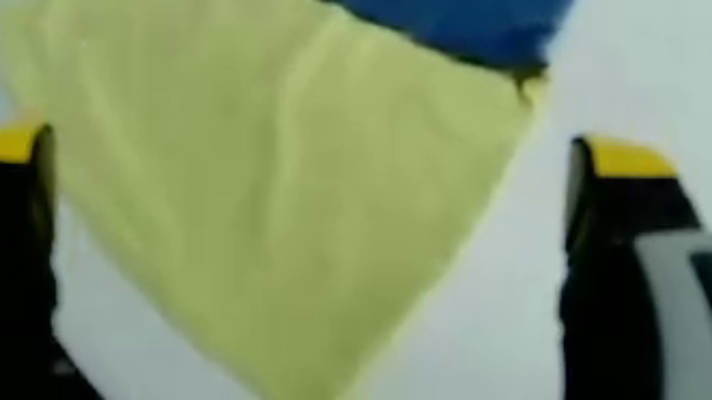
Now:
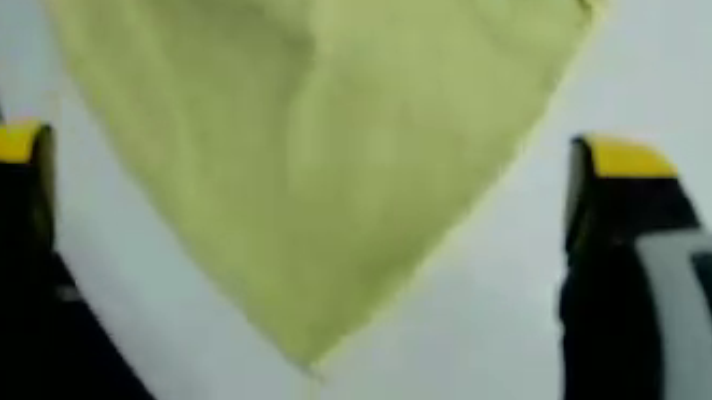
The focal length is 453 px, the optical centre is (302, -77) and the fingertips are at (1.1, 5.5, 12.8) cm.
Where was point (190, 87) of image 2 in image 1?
[162, 178]
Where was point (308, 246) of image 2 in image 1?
[289, 319]
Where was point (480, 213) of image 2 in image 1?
[443, 290]
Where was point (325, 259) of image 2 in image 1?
[306, 330]
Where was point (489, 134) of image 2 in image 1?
[444, 223]
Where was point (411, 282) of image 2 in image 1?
[388, 348]
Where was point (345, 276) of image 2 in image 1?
[325, 343]
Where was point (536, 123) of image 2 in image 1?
[486, 213]
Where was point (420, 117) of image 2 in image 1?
[382, 207]
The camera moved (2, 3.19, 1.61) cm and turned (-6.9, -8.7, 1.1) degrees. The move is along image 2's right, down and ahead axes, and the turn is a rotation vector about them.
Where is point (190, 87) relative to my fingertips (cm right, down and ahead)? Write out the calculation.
In image 1: (162, 178)
Lens distortion: too large to triangulate
Estimated depth ≈ 22.1 cm
Right of the camera ≈ -5.9 cm
Down from the camera ≈ 8.6 cm
From the fingertips = (right, down, depth) - fingertips = (-5.9, 8.6, 22.1) - (1.1, 5.5, 12.8) = (-7.0, 3.1, 9.3) cm
Between the fingers? no
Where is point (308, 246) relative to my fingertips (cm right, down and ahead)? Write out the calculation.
In image 1: (289, 319)
Lens distortion: large, but it has little effect on this depth
Corrected for the turn = (289, 319) rotated by (6.9, 8.7, -1.1) degrees = (363, 234)
Disparity in x = 363 - 308 = 55 px
Pixels from centre = 363 - 302 = 61 px
Depth = (focal length * move right - pixels from centre * move ahead) / disparity = (453 * 2 - 61 * 1.61) / 55 = (906 - 98.21) / 55 = 807.79 / 55 = 14.7 cm
Right of the camera ≈ 0.2 cm
Down from the camera ≈ 12.9 cm
From the fingertips = (right, down, depth) - fingertips = (0.2, 12.9, 14.7) - (1.1, 5.5, 12.8) = (-0.9, 7.4, 1.9) cm
Between the fingers? no
